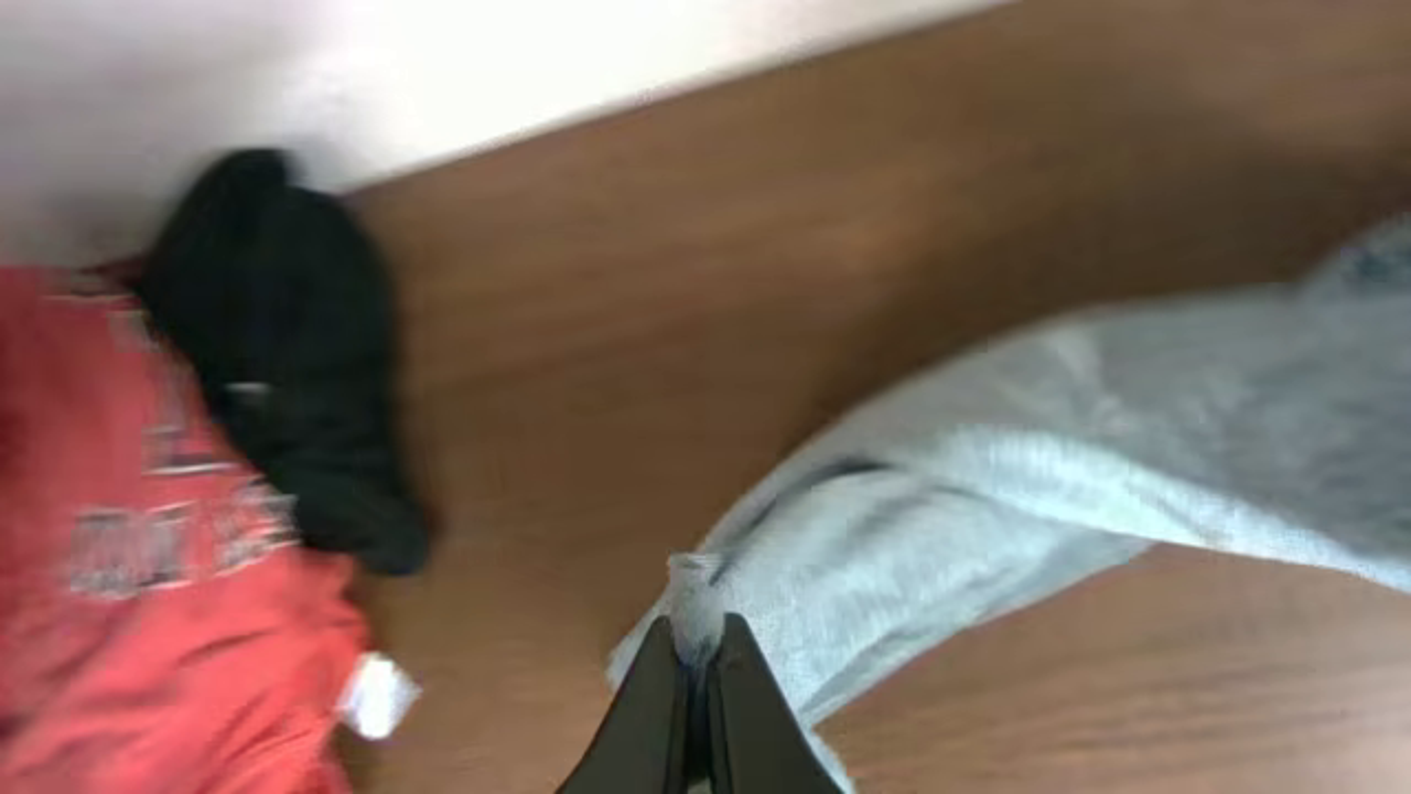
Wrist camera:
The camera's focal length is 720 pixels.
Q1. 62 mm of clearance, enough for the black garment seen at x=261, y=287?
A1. No

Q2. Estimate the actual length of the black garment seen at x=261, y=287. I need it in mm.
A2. 250

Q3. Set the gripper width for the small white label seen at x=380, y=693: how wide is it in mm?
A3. 35

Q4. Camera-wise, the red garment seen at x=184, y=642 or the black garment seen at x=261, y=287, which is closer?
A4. red garment

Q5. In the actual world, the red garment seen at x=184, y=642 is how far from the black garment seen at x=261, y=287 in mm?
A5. 190

